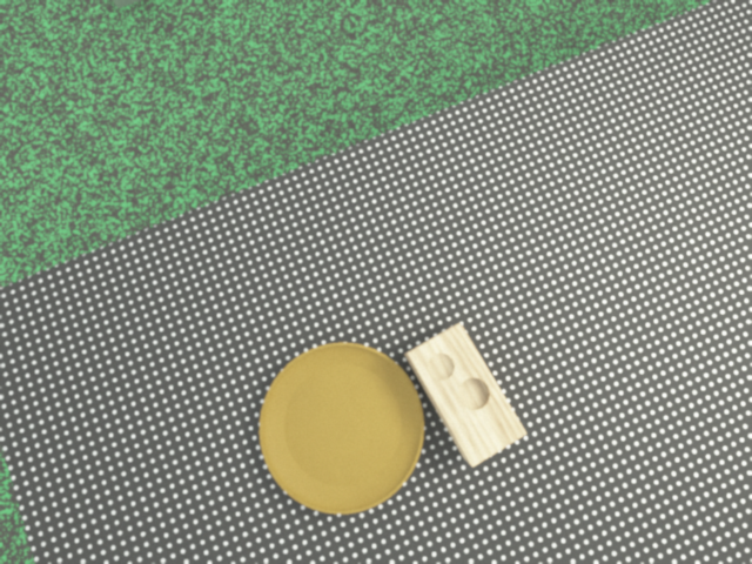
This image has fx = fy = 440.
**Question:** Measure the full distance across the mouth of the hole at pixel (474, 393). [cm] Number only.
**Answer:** 3.6

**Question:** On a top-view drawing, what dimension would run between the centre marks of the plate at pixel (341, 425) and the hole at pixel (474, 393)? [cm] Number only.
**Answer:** 16.0

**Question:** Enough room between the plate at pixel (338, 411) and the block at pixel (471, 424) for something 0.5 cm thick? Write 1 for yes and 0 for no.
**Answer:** 1

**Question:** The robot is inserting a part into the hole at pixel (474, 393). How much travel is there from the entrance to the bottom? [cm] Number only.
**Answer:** 1.3

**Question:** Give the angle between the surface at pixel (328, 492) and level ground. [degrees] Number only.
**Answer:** 22

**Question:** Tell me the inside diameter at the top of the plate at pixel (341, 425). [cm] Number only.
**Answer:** 19.3

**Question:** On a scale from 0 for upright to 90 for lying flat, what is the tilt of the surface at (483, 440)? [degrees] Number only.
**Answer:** 90

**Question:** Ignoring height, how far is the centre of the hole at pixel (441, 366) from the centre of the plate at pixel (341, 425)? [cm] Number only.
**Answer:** 13.7

